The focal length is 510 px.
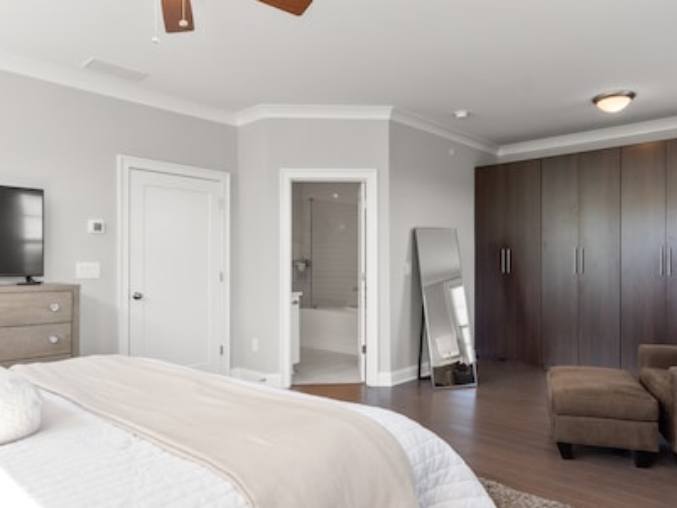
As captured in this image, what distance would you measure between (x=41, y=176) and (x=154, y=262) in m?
1.09

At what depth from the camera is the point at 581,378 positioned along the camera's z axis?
3.13 m

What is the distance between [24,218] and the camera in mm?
3758

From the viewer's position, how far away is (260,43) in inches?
139

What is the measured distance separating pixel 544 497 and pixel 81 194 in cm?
389

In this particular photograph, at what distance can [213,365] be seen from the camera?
4.98m

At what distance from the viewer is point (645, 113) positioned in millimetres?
4974

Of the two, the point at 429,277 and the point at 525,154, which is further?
the point at 525,154

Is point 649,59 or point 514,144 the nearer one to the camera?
point 649,59

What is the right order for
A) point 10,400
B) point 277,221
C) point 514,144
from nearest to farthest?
point 10,400, point 277,221, point 514,144

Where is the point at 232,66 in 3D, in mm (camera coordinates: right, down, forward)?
(-791, -1408, 3963)

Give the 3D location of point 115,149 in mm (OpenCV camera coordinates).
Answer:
(-1829, -856, 4363)

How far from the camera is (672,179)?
15.4 feet

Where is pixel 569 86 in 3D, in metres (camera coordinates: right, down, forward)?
(1.97, -1.41, 4.27)

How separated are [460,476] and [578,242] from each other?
4359 millimetres

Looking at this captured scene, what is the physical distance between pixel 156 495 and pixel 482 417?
3.21 metres

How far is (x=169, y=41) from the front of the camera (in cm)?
356

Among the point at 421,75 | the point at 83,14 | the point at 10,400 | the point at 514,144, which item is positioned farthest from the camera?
the point at 514,144

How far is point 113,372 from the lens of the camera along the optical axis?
2307mm

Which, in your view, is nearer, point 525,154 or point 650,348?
point 650,348

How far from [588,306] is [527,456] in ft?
8.91

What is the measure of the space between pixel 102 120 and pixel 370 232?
2.47 m

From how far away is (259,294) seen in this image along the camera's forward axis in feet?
16.4
